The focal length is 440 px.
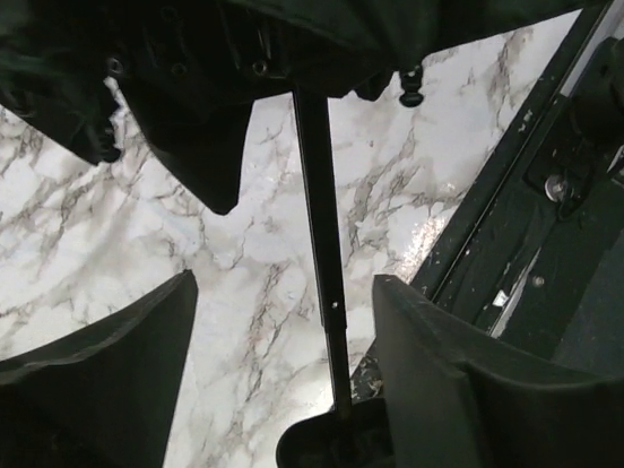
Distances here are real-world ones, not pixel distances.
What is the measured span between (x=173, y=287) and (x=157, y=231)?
30.5 centimetres

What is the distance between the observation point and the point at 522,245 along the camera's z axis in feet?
1.455

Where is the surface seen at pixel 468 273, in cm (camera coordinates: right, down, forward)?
(15.3, 3.8, 43.5)

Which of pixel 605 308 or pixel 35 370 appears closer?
pixel 35 370

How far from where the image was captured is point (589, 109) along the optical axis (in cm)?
43.6

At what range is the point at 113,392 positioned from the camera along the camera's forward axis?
8.4 cm

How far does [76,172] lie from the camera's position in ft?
1.353

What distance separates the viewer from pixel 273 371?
1.322 feet

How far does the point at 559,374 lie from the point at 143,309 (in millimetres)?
88

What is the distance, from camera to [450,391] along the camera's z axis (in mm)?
76

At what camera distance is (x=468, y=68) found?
46.8 centimetres

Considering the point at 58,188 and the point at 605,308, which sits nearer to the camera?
the point at 58,188

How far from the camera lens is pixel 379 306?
5.61 inches

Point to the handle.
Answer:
(332, 456)

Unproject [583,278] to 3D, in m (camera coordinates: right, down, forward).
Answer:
(0.272, 0.045, 0.443)

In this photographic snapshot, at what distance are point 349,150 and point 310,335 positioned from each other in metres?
0.183

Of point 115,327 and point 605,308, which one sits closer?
point 115,327

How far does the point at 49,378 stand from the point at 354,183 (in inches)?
15.22

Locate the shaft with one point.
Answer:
(321,248)
